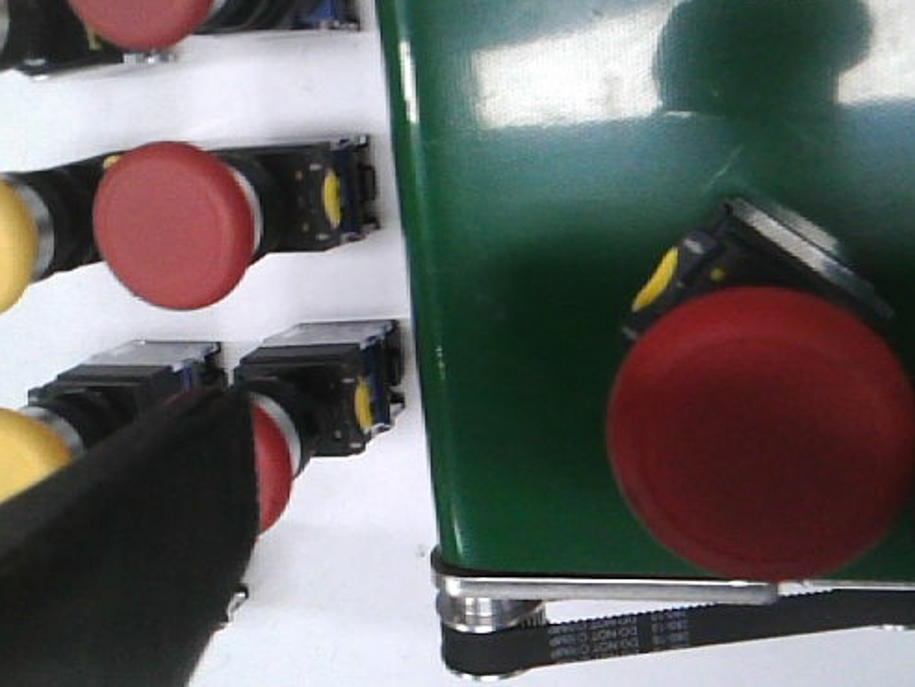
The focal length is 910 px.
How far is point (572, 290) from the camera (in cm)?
19.1
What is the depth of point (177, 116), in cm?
27.8
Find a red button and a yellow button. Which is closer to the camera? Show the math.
Red button: at (765, 422), depth ~ 10.8 cm
Yellow button: at (10, 229), depth ~ 21.4 cm
Compare the depths: 10.8 < 21.4
Closer to the camera: red button
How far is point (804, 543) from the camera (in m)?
0.109
